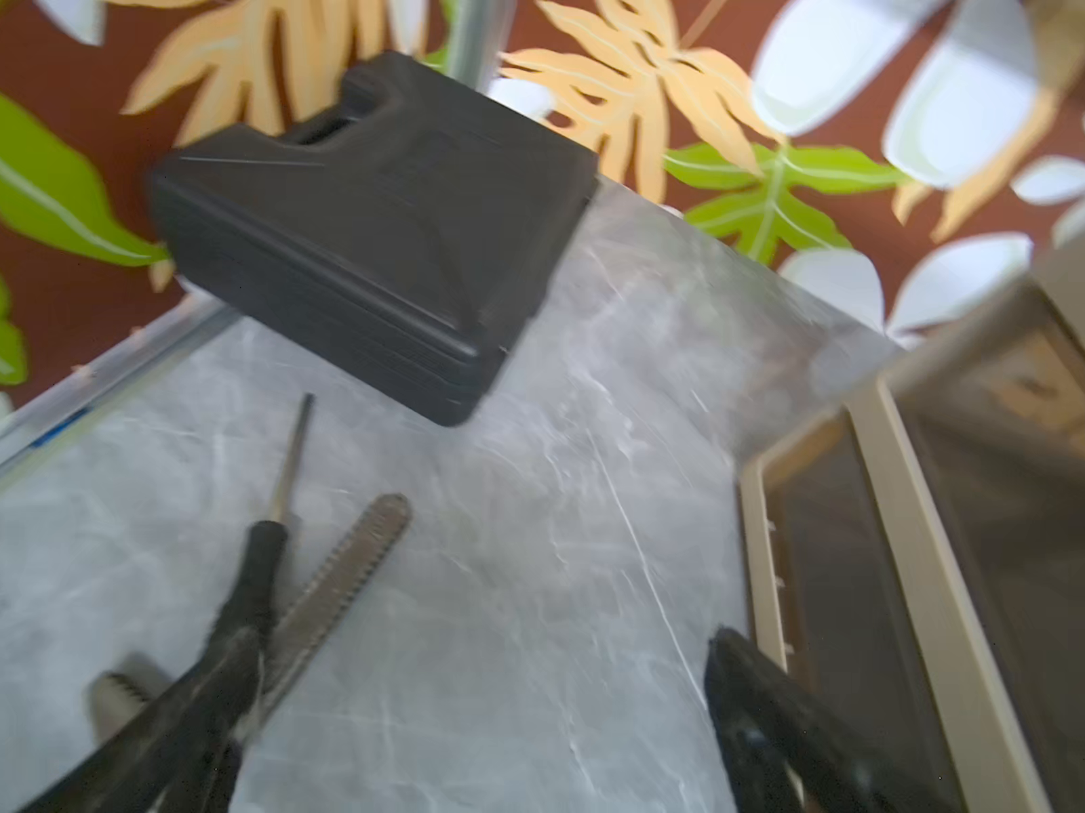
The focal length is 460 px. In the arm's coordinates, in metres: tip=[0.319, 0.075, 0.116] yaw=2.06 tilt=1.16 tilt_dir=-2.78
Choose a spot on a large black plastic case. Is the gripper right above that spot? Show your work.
Large black plastic case: at (380, 230)
Where the gripper would land: (406, 719)
Error right in the image ~ -0.040 m
Error up in the image ~ 0.182 m
Image right, in the arm's axes = (cos(yaw), sin(yaw)) = (cos(2.06), sin(2.06)) = (-0.470, 0.883)
Image up, in the arm's axes = (-sin(yaw), cos(yaw)) = (-0.883, -0.470)
Move = error right * image right + error up * image up = -0.040 * (-0.470, 0.883) + 0.182 * (-0.883, -0.470) = (-0.142, -0.121) m
Target = tip + move = (0.319, 0.075) + (-0.142, -0.121) = (0.177, -0.046) m
Length of the move = sqrt((-0.142)**2 + (-0.121)**2) = 0.187 m
Lined up (within 0.02 m)? 0.187 >= 0.02, so no
